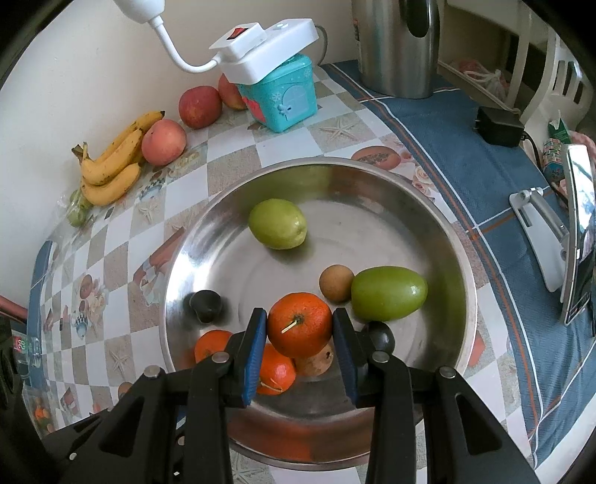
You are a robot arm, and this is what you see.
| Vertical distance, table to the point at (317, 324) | 53 mm |
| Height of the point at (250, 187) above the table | 28 mm |
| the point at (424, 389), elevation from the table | 84 mm |
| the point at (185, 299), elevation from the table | 16 mm |
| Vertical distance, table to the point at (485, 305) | 0 mm |
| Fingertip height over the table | 37 mm |
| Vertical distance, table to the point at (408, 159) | 0 mm |
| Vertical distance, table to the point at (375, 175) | 31 mm |
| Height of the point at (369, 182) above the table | 24 mm |
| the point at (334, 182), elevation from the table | 17 mm |
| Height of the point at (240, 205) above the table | 19 mm |
